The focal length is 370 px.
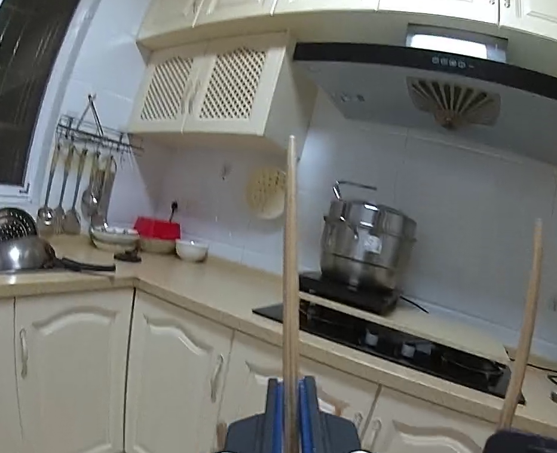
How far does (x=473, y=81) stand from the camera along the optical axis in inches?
31.58

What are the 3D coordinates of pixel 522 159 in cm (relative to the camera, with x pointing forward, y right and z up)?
(113.2, 88.5, 29.2)

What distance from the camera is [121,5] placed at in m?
1.382

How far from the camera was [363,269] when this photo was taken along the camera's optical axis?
1.029 metres

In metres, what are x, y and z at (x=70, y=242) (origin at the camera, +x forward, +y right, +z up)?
(1.346, -0.851, -0.031)

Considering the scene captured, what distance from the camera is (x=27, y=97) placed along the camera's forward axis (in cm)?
120.2

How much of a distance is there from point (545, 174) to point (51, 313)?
1.666 m

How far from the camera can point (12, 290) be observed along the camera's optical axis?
0.732m

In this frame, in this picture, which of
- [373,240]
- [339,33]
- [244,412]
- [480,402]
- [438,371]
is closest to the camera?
[480,402]

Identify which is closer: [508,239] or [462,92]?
[462,92]

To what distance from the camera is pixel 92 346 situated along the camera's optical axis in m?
0.991

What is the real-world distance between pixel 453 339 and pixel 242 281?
82.2 centimetres

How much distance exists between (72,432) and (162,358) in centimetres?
42.4

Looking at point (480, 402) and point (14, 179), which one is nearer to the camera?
point (480, 402)

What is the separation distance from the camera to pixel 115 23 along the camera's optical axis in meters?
1.388

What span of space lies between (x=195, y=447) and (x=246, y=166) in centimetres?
117.0

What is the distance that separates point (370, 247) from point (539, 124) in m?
0.658

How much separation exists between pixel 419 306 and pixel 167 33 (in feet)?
5.022

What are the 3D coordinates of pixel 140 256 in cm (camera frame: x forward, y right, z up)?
(148.4, -58.3, -11.2)

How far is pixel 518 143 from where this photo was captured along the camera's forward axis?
3.581ft

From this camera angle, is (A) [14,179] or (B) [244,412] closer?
(B) [244,412]

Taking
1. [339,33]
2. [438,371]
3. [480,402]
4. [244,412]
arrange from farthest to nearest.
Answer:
[339,33]
[244,412]
[438,371]
[480,402]

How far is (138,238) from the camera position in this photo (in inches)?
61.96
